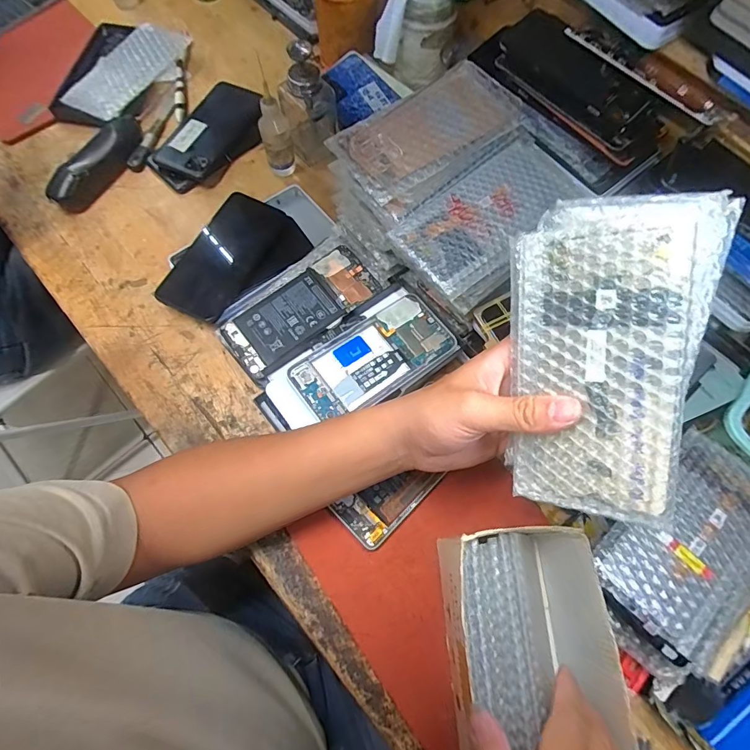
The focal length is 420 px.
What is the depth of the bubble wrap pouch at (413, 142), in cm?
41.0
